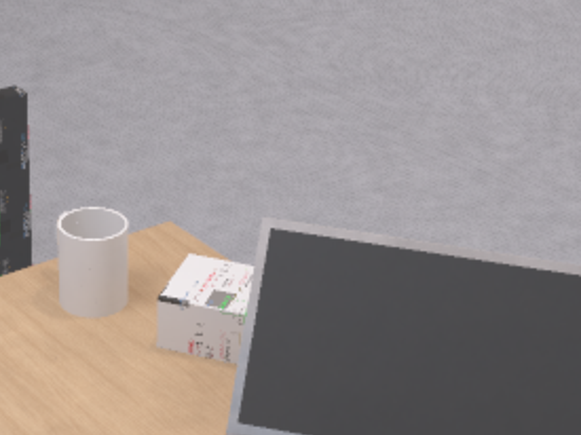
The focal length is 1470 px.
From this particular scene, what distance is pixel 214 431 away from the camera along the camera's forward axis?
1349mm

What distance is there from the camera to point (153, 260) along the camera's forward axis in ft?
5.32

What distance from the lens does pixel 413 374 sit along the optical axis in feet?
4.31

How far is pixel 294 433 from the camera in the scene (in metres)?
1.32

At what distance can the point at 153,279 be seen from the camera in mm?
1586

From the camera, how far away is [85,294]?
1497 mm

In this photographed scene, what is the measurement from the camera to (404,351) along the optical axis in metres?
1.32

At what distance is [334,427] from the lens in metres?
1.32

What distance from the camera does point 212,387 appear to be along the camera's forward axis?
4.635ft

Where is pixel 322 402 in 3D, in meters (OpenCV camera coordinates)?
(0.028, 0.167, 1.321)
